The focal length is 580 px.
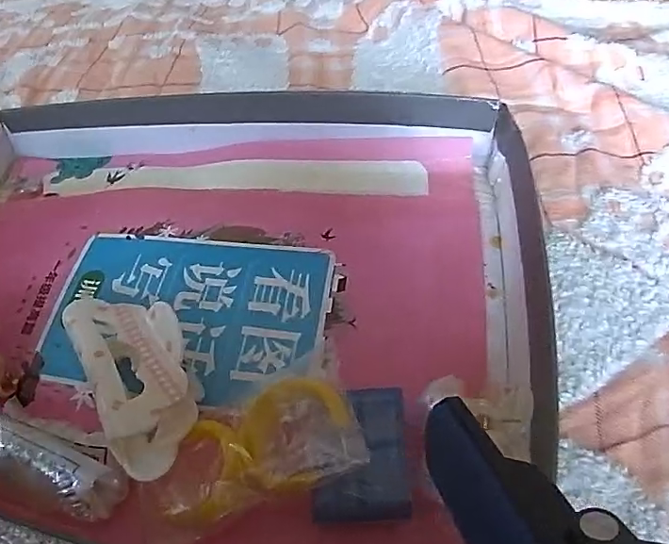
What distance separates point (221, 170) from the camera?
30.3cm

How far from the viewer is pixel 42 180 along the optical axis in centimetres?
31.6

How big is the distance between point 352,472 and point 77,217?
8.01 inches

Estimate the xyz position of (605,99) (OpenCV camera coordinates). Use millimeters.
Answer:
(167, -98, 309)

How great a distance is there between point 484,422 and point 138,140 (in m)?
0.246

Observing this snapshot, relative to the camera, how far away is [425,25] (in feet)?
1.179

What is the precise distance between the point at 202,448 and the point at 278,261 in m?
0.098

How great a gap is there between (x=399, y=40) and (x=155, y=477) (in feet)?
1.045

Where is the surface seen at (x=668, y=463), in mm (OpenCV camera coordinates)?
(124, 68, 176)

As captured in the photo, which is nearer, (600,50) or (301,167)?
(301,167)

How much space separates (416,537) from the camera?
17.5 centimetres

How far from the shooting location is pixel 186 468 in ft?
0.592

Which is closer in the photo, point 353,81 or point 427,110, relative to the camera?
point 427,110

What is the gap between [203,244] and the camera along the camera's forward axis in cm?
26.5

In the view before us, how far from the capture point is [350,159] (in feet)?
0.985

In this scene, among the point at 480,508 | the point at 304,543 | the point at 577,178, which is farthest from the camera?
the point at 577,178

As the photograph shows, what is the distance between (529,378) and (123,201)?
21.7 cm

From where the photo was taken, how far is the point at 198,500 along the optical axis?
17.3 cm

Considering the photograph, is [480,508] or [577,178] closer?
[480,508]

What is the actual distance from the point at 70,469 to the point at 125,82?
0.309 meters

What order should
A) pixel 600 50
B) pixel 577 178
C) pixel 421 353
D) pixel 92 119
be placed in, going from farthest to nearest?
pixel 600 50 > pixel 92 119 > pixel 577 178 > pixel 421 353

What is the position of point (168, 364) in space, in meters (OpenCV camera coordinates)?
(-0.055, 0.032, 0.188)

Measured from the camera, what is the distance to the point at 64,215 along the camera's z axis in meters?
0.287
